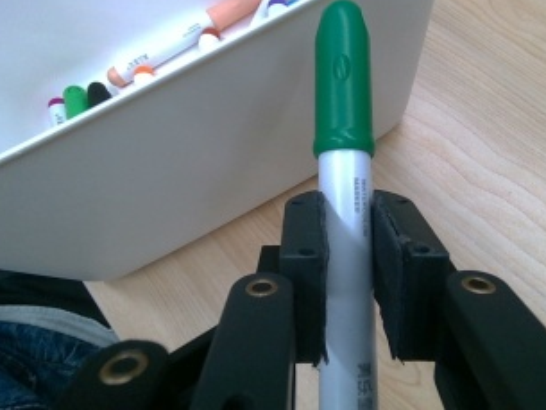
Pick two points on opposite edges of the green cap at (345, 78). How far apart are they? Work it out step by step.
Physical size ≈ 1.5 cm
Opposite edges: (315, 78), (369, 78)
Apparent size = 369 − 315 = 54 px
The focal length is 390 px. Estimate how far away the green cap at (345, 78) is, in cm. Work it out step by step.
Depth = focal length × physical size / apparent size = 390 × 1.5 / 54 = 10.8 cm
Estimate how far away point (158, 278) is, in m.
0.24
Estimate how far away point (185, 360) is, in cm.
6.4
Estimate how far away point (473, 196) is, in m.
0.24
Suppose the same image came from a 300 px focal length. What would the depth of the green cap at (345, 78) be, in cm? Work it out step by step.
Depth = focal length × physical size / apparent size = 300 × 1.5 / 54 = 8.3 cm
